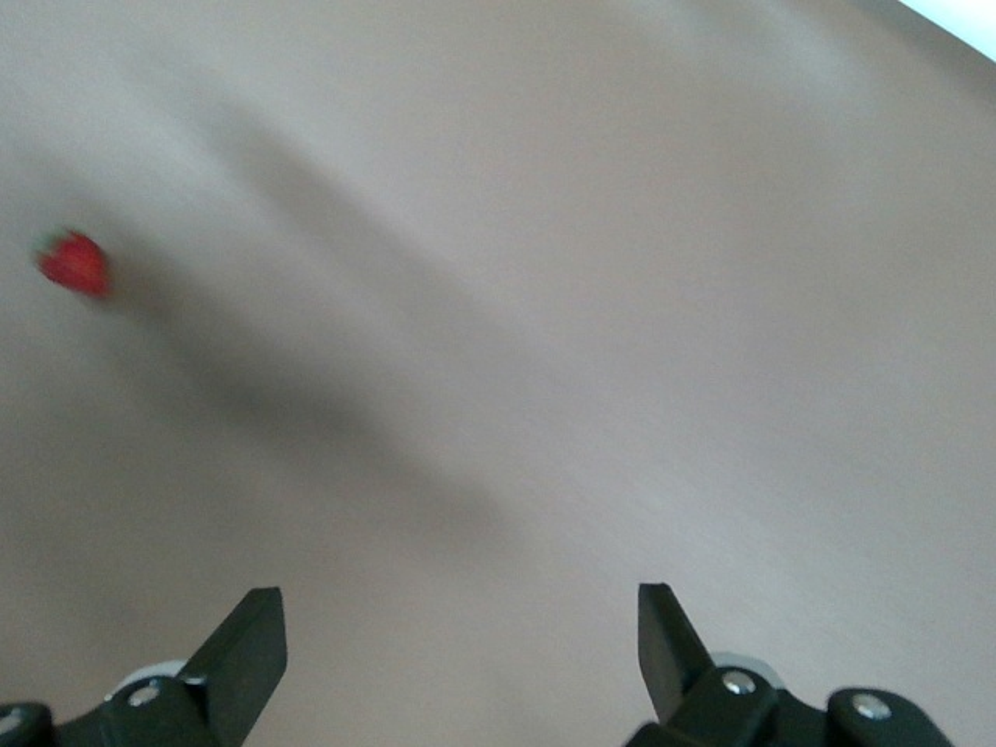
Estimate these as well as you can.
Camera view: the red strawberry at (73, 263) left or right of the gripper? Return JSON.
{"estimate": "left"}
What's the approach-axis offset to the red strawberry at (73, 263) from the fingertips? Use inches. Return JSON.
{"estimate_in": 6.5}
